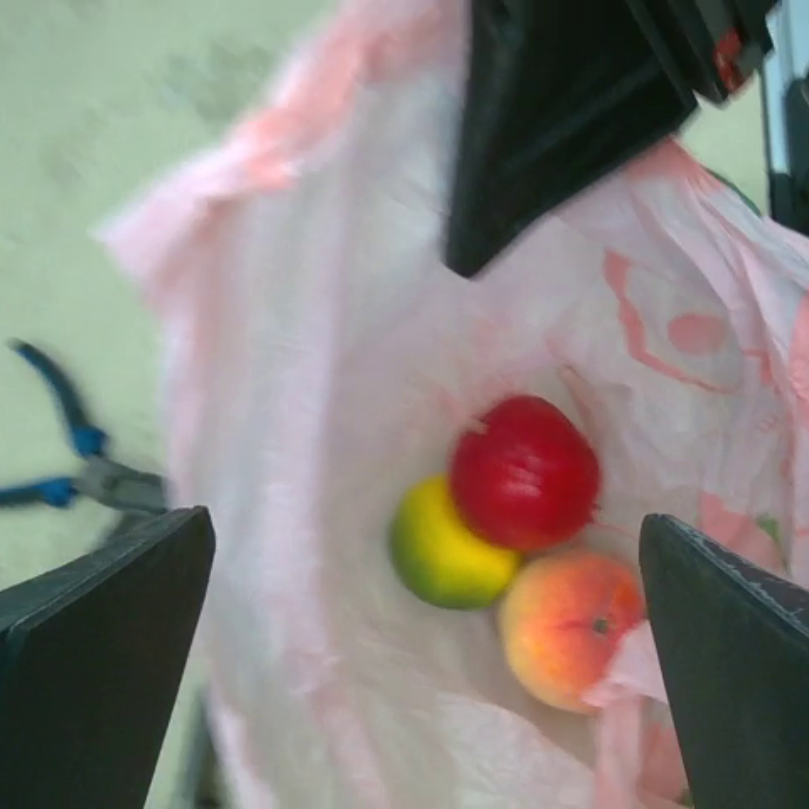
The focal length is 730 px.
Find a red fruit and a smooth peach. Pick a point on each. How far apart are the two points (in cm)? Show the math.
Red fruit: pixel (521, 459), depth ≈ 32.0 cm
Smooth peach: pixel (572, 607), depth ≈ 34.6 cm
Gap in the image plane ≈ 7.8 cm
Depth gap = 34.6 − 32.0 = 2.6 cm
Distance = √(gap in the image plane² + depth gap²) = √(7.8² + 2.6²) = 8.2 cm
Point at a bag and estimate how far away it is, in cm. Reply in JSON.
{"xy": [784, 341], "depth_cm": 21.6}
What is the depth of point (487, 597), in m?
0.369
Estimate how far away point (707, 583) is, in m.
0.111
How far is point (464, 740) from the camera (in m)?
0.331
